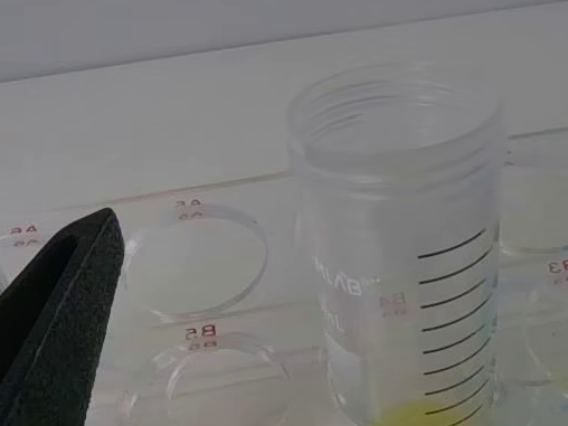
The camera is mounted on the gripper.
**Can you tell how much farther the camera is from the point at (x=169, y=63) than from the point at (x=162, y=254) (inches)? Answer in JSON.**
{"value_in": 3.0}

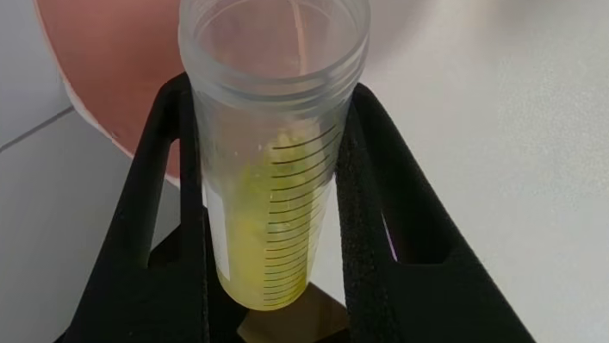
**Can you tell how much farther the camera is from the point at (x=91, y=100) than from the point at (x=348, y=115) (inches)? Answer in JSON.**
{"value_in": 6.0}

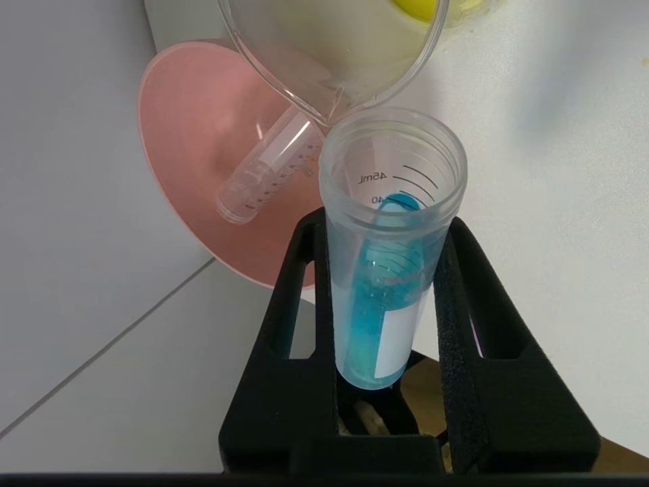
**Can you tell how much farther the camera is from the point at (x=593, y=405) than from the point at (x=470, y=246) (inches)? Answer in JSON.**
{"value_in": 7.5}

